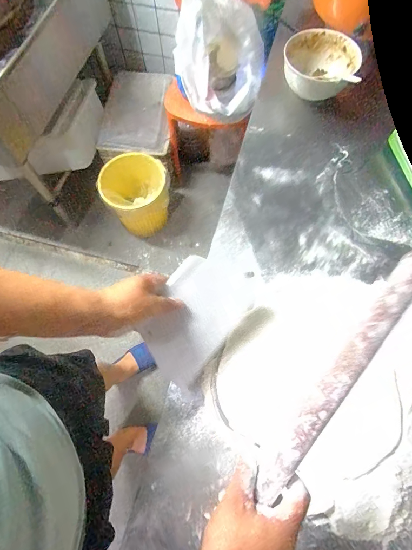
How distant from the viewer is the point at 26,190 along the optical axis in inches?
58.83

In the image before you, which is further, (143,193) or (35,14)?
(143,193)

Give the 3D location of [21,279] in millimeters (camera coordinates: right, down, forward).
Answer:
(-203, 5, 343)

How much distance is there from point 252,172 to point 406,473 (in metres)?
0.57

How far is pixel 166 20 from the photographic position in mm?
1371

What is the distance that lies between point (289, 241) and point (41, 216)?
1371 mm

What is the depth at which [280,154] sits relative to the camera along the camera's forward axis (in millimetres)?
659

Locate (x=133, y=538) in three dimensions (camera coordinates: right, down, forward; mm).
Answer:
(-102, 372, 441)

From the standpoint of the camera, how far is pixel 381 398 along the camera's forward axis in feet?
1.61

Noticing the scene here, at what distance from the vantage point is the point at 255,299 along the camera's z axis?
0.55 meters

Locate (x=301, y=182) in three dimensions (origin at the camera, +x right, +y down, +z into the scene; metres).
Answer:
(0.197, -0.191, 0.643)

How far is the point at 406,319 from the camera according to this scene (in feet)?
1.68

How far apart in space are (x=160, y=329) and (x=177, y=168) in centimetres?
122.4

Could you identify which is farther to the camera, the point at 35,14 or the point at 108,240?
the point at 108,240

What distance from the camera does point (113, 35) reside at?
1.34m

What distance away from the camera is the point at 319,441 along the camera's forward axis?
485 millimetres

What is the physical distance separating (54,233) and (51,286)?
1360mm

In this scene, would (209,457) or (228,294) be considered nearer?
(209,457)

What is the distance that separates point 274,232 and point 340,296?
166mm

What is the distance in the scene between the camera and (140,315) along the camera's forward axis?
40.3 centimetres

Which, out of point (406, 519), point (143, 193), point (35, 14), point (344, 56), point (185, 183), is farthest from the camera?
point (185, 183)

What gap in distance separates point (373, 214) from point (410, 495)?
0.47 meters

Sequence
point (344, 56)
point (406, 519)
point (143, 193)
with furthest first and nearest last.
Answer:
point (143, 193), point (344, 56), point (406, 519)
